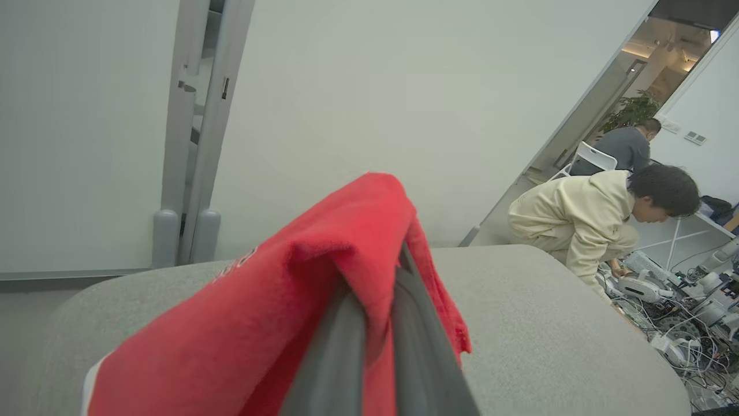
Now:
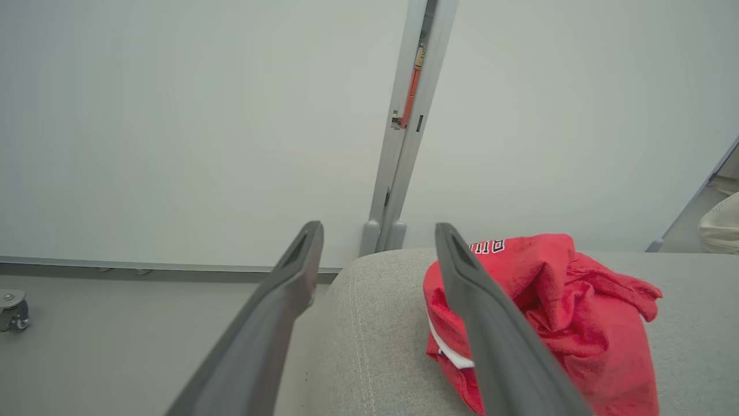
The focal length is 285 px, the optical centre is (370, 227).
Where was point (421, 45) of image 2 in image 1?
out of view
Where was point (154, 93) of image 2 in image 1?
out of view
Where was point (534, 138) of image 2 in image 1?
[367, 127]
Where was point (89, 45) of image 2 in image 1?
out of view
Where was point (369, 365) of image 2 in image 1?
out of view
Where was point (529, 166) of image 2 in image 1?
[362, 156]
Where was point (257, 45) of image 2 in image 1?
out of view
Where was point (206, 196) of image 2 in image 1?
out of view
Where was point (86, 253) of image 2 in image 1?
out of view
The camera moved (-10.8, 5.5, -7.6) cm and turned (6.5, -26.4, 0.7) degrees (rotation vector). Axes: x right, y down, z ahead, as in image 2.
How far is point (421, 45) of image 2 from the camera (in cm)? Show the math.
Same point in image 1: out of view, so can't triangulate
Depth: about 52.7 cm
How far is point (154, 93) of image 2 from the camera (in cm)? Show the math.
Same point in image 1: out of view, so can't triangulate
Depth: about 49.6 cm
